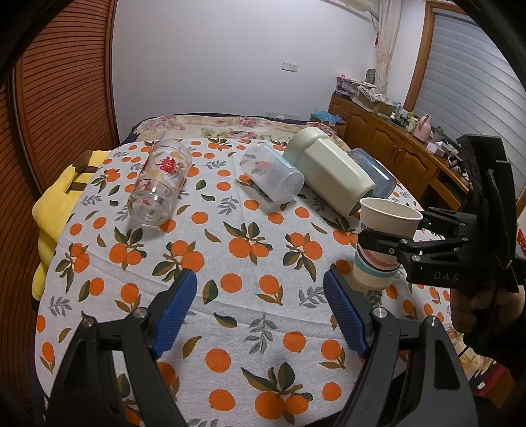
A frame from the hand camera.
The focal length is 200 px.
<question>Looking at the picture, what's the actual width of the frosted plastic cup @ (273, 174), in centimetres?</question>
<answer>The frosted plastic cup @ (273, 174): about 5.2 centimetres.</answer>
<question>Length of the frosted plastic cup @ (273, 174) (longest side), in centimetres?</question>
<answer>Around 9.3 centimetres long.</answer>
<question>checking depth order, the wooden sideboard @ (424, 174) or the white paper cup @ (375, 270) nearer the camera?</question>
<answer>It's the white paper cup.</answer>
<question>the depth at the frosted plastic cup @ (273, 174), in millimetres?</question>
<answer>Around 255 millimetres.</answer>
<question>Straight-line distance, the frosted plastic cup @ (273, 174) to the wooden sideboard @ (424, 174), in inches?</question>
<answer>roughly 56.6 inches</answer>
